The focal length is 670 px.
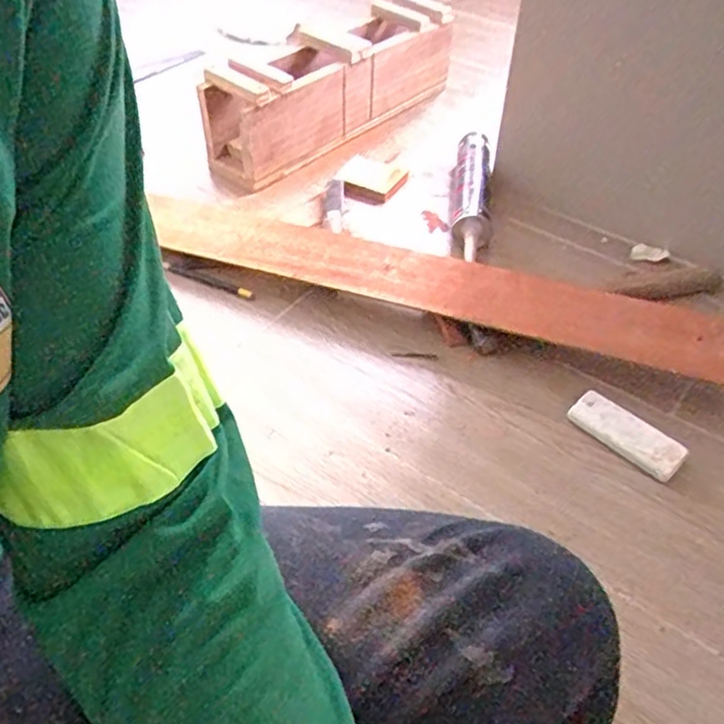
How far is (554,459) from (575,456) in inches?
0.79

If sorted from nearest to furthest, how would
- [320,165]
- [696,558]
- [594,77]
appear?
[696,558] < [594,77] < [320,165]

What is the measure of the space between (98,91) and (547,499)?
18.80 inches

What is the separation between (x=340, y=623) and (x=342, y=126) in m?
0.798

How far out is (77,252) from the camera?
0.787 ft

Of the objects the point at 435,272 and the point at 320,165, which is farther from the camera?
the point at 320,165

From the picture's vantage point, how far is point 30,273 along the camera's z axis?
0.740 ft

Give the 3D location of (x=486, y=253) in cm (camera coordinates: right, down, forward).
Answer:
(15.2, -13.2, 81.3)

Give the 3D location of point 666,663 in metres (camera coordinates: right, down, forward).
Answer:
(0.222, 0.220, 0.487)

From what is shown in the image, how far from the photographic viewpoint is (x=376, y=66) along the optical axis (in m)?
1.002

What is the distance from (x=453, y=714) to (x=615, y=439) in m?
0.361

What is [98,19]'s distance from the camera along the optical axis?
9.24 inches

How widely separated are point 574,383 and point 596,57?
34.1 cm

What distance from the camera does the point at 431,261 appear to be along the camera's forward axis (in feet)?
2.411

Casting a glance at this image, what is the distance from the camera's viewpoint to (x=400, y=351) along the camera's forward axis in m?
0.703

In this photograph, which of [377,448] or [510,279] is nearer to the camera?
[377,448]

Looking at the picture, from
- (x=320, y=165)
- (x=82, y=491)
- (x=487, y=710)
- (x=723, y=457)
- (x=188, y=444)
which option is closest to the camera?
(x=82, y=491)

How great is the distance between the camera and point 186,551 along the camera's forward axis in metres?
0.291

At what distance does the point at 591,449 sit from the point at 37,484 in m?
0.492

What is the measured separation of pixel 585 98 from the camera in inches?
29.98

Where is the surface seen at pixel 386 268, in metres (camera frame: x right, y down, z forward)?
(0.027, -0.104, 0.742)

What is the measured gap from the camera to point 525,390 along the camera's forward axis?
26.04 inches

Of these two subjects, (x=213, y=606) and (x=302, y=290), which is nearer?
(x=213, y=606)
